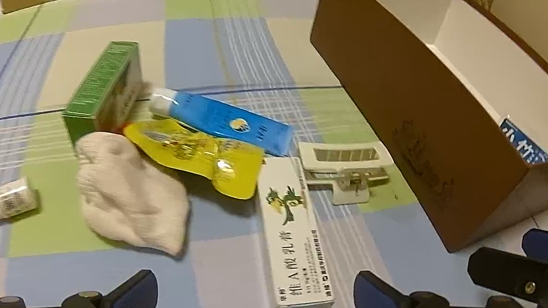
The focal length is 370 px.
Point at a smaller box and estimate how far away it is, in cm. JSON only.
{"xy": [300, 291], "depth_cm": 21.8}
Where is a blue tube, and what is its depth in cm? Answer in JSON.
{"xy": [216, 118], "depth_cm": 33.0}
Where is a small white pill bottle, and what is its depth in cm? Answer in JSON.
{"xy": [11, 199], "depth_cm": 23.0}
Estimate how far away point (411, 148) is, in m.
0.31
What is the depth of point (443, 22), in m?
0.48
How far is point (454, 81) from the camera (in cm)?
24.1
